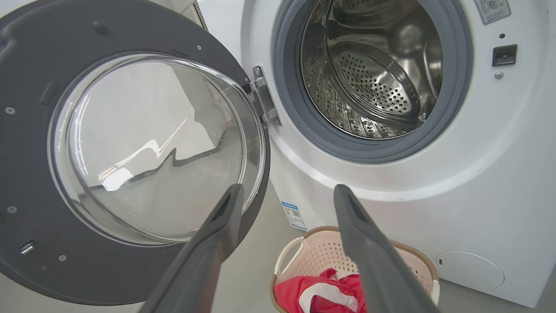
Question: How far does pixel [469, 171] lie from the point of view of this shot in cm?
Answer: Around 29.8cm

Question: dist pixel [87, 192] to the bare steel drum seen at [379, 71] in cm?
Answer: Around 61.7cm

Question: What is the distance between the camera and the bare steel drum seen at [379, 71] in cm?
Answer: Around 55.5cm

Question: Report the depth value at pixel [87, 192]. Give it in cm.
Answer: Around 26.8cm

